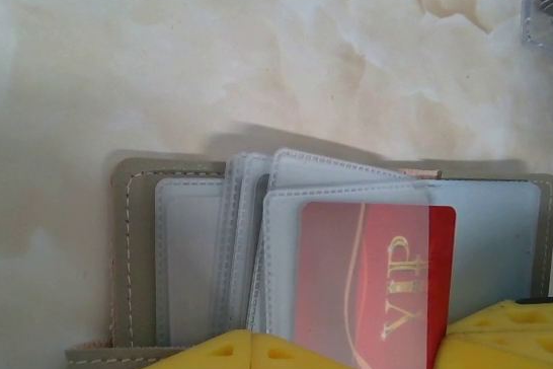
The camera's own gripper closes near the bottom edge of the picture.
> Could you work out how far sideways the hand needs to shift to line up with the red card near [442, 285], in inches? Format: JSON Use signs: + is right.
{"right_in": 2.2}
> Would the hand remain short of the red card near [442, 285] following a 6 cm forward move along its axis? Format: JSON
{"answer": false}
